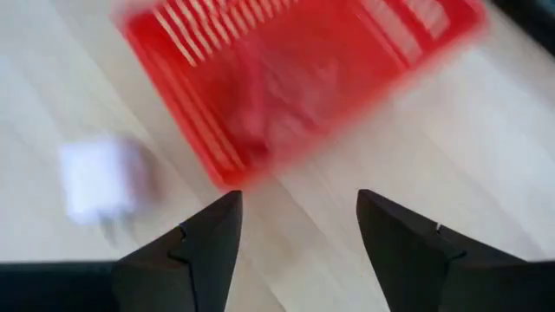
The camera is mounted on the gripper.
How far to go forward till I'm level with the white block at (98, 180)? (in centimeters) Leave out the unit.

5

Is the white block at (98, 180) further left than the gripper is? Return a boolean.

True

